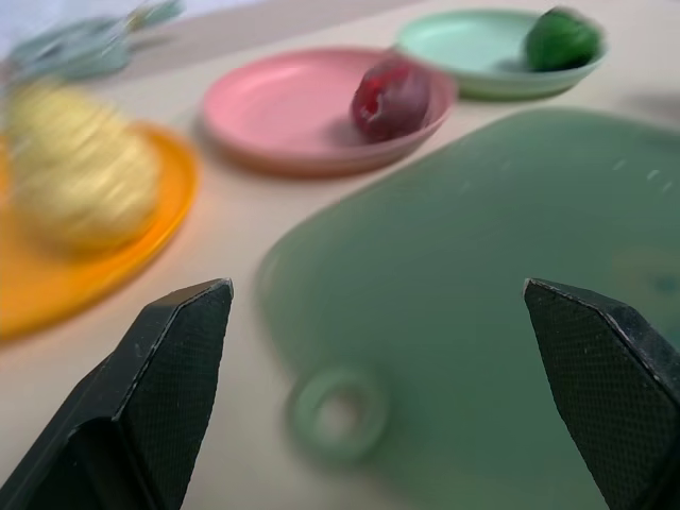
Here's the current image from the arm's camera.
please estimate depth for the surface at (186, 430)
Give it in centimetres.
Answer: 7.2 cm
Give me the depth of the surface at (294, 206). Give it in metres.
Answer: 0.256 m
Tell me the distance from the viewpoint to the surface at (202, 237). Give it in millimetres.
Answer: 240 mm
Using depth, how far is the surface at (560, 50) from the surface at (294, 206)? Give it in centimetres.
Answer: 27.1 cm
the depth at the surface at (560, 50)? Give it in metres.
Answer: 0.347 m
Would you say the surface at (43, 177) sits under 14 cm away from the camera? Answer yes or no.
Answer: no
